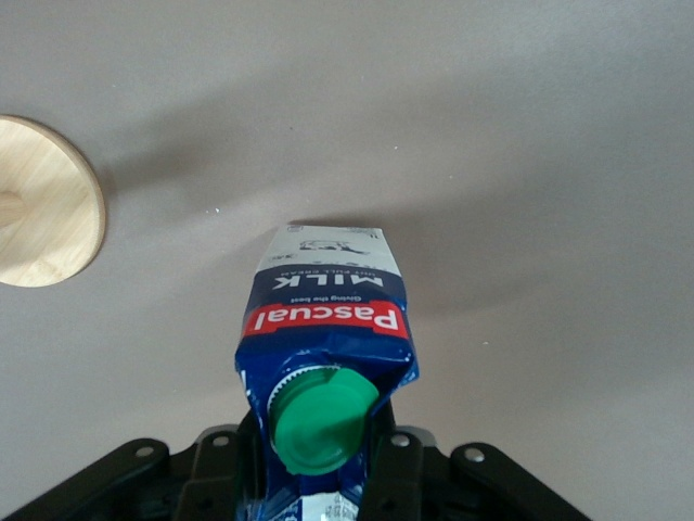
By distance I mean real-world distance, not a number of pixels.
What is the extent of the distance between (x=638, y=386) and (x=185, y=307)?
0.386m

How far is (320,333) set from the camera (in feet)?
0.436

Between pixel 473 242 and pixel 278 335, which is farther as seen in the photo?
pixel 473 242

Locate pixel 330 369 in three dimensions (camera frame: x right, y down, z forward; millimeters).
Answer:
(-6, 31, 126)

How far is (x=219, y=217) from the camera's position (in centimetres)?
31.4

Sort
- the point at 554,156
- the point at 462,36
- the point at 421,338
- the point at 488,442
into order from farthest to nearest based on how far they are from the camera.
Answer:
the point at 488,442 > the point at 421,338 > the point at 554,156 > the point at 462,36

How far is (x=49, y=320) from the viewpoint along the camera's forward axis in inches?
13.33

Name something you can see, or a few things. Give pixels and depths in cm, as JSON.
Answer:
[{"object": "carton", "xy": [325, 326], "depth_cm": 13.7}]

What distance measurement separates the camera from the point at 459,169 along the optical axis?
304mm

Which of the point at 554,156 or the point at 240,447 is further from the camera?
the point at 554,156

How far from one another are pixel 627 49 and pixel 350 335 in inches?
11.46

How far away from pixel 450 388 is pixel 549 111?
0.750ft

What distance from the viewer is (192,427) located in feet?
1.212

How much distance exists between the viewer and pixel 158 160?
30.2cm

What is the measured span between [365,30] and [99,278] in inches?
10.66

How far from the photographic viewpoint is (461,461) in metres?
0.108

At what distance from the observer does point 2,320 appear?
338 mm

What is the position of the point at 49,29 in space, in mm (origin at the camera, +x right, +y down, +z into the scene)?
(-199, -156, 277)
